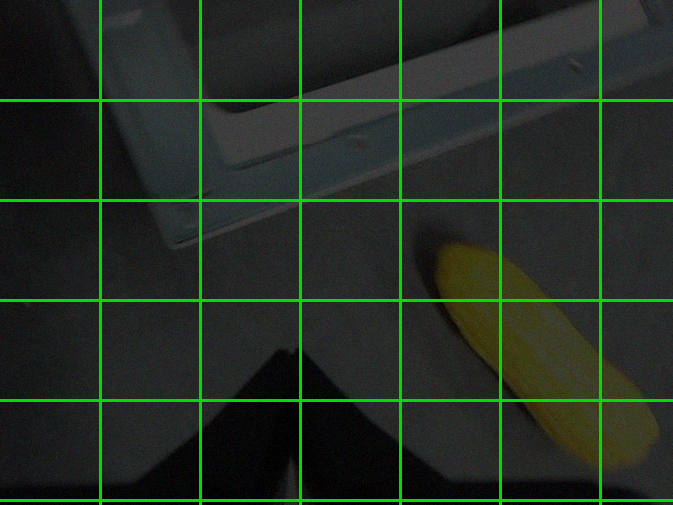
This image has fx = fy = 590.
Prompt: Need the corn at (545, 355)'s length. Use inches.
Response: Around 5.3 in long.

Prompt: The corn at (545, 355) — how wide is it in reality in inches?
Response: Approximately 1.6 in.

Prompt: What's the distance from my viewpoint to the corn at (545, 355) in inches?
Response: 10.4 in.

